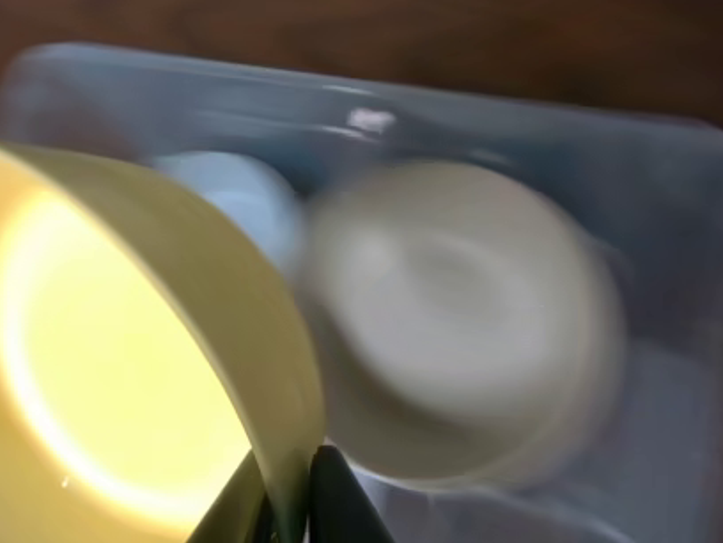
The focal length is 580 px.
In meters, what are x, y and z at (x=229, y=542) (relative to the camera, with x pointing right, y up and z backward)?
(-0.015, -0.030, -0.063)

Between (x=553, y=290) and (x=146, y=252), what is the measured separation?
0.922 feet

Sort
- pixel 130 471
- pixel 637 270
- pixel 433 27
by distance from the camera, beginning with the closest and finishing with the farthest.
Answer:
pixel 130 471
pixel 637 270
pixel 433 27

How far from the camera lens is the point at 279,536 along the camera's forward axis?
0.08m

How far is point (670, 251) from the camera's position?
0.39m

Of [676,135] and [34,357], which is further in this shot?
[676,135]

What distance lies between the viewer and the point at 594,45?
16.92 inches

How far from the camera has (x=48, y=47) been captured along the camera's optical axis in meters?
0.49

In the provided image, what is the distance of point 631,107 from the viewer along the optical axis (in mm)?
417

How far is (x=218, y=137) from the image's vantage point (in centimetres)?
44.9

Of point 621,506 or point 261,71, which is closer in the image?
point 621,506

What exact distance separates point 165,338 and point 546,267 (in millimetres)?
235

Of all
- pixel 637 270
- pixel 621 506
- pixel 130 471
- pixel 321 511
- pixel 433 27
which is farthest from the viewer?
pixel 433 27

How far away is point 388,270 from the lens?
0.36 metres

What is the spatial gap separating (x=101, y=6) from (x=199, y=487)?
0.49m

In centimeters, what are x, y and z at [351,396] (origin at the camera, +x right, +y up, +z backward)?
(-0.7, -7.3, -33.9)

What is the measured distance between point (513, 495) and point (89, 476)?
0.28 m

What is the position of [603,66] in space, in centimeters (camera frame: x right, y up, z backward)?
(16.6, 14.2, -42.5)

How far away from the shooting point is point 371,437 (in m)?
0.32

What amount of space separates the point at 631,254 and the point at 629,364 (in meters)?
0.07

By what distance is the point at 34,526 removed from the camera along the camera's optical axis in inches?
5.60

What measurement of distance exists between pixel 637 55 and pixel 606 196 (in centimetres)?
10.5
